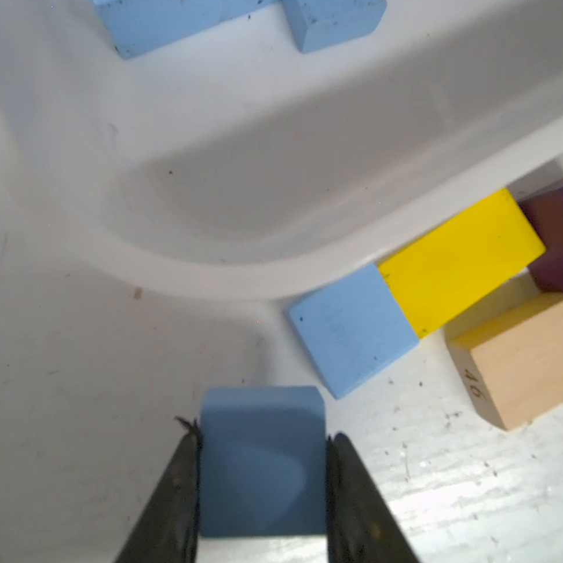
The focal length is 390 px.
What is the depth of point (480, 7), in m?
0.144
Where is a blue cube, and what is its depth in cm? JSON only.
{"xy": [262, 461], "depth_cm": 9.1}
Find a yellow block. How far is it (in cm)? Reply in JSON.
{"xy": [448, 270], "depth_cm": 12.1}
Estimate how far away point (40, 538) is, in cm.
11.8
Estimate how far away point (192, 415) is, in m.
0.124
